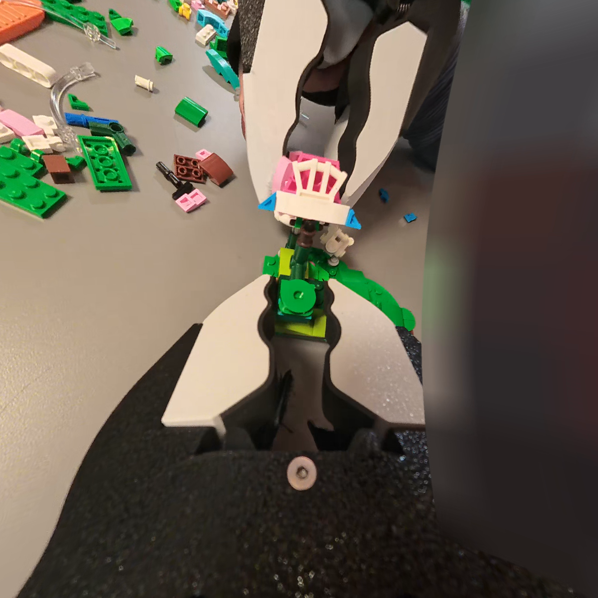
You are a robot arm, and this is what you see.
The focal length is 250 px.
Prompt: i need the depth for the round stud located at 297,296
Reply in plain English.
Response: From the look of it, the round stud located at 297,296 is 11.3 centimeters from the camera.

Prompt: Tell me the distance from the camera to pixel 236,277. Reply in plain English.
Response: The distance between the lens and pixel 236,277 is 14.9 centimeters.

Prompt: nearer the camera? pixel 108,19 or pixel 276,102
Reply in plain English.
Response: When pixel 108,19 and pixel 276,102 are compared by distance to the camera, the closer is pixel 276,102.

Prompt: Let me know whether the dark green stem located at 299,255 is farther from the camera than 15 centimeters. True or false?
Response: false

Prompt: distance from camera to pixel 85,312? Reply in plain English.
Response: Pixel 85,312 lies at roughly 11.0 centimeters from the camera.

